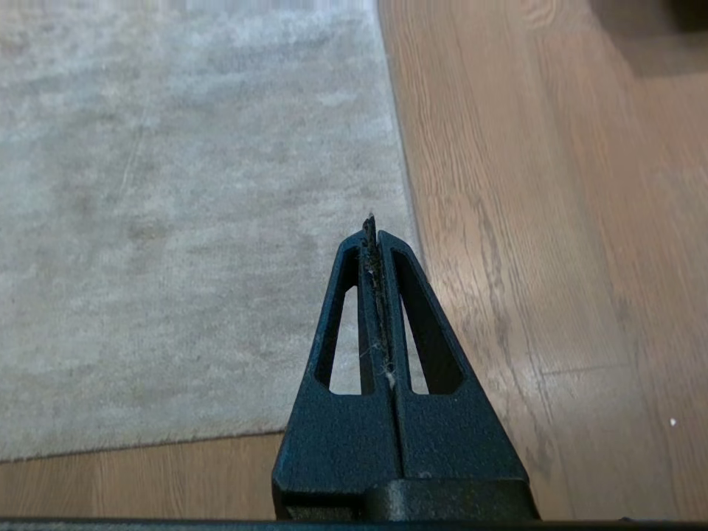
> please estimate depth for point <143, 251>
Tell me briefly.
The estimated depth of point <143, 251> from the camera is 74.0 centimetres.
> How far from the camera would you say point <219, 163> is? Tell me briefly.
Seen from the camera, point <219, 163> lies at a depth of 79.8 centimetres.
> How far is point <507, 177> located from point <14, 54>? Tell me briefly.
As the crow flies, point <507, 177> to point <14, 54> is 95.2 centimetres.
